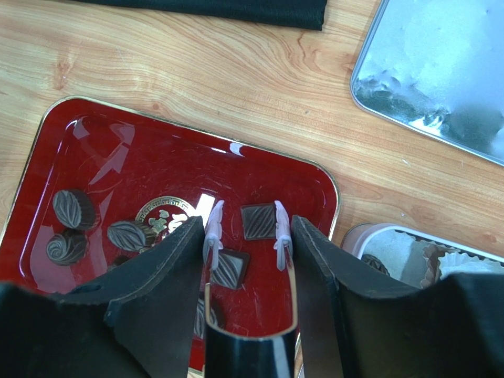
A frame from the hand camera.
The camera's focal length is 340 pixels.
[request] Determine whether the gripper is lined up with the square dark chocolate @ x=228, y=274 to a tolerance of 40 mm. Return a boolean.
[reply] false
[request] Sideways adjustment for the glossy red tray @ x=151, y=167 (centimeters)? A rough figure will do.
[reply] 8 cm to the left
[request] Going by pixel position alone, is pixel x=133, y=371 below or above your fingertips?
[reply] below
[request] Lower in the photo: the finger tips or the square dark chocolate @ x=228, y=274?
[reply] the square dark chocolate @ x=228, y=274
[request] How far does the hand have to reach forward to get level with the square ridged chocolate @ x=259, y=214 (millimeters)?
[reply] around 60 mm
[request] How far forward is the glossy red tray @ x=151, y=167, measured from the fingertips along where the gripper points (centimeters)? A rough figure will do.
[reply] around 10 cm
